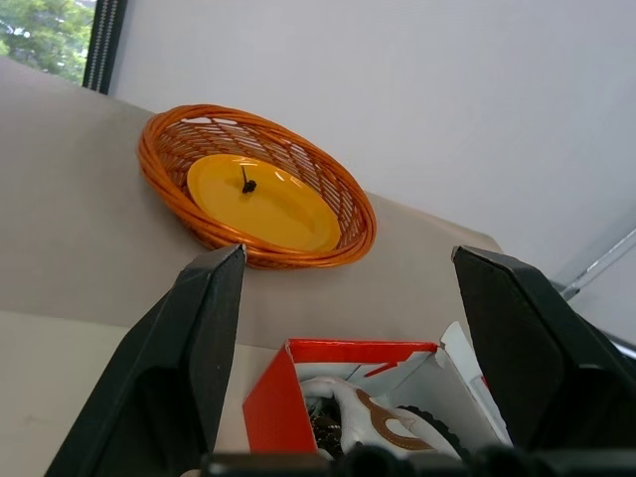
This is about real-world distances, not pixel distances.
Please compute the straight-line distance between pixel (233,329) and pixel (196,293).
=> 22 millimeters
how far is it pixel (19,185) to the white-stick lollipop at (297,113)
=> No white-stick lollipop visible
distance from camera to the basket at (349,257)?
=> 413 millimeters
